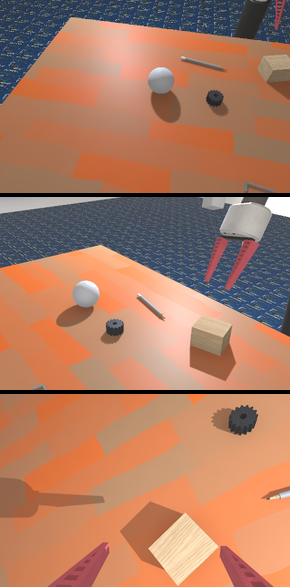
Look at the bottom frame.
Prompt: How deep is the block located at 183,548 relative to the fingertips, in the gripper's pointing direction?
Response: Approx. 7.8 cm.

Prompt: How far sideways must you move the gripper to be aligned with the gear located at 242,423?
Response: Approximately 11.4 cm right.

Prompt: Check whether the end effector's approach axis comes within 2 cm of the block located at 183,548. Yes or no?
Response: No.

